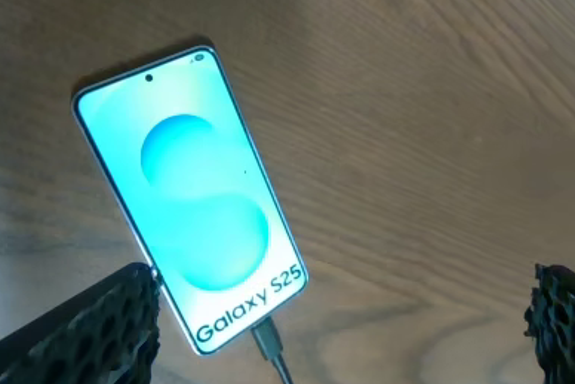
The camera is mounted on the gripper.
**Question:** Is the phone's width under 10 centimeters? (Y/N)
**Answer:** Y.

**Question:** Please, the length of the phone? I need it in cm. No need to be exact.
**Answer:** Around 14 centimeters, longest side.

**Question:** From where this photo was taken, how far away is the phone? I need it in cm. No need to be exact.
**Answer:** I'd estimate 23 centimeters.

